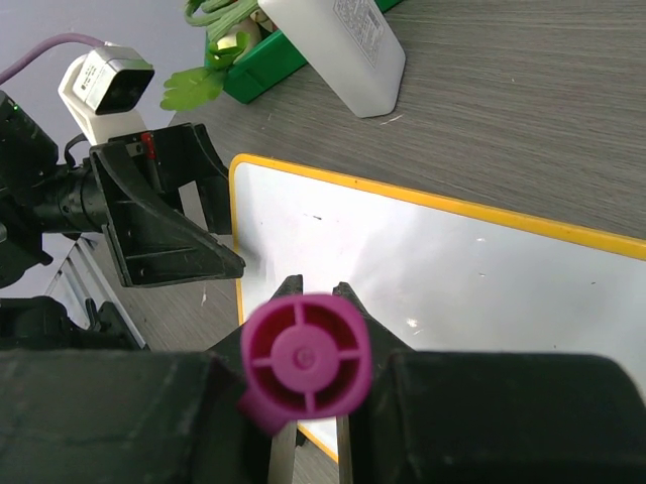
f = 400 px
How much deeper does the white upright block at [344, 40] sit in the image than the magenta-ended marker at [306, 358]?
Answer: 26.7 centimetres
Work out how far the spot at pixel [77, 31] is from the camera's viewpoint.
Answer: 57.1 centimetres
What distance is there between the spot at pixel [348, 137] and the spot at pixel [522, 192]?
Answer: 18.9 centimetres
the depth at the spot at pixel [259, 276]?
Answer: 29.7 centimetres
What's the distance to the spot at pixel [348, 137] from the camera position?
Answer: 42.0 centimetres
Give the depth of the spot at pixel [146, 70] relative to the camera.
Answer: 27.9 centimetres
